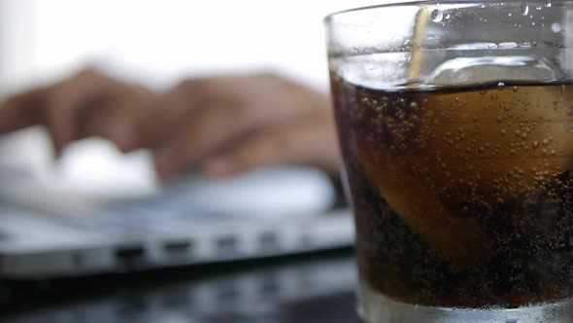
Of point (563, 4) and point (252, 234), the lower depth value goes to point (563, 4).
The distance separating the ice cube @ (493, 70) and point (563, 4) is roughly 2.9 centimeters.
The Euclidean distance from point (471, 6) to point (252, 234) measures 15.7 centimeters.
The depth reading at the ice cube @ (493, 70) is 34.7 centimeters.
